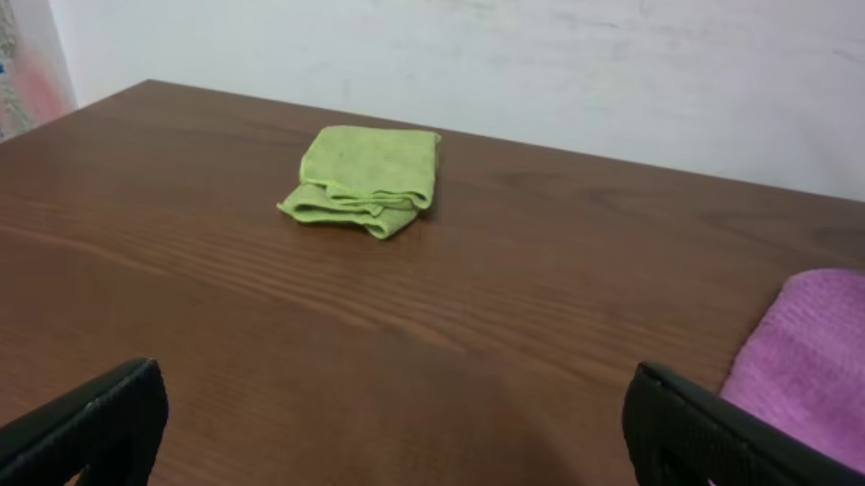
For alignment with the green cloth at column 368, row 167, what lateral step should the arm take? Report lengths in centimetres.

2.1 centimetres left

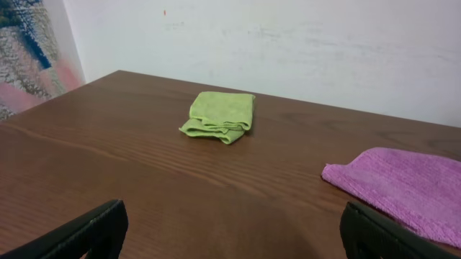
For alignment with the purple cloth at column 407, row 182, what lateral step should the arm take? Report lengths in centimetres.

27.2 centimetres right

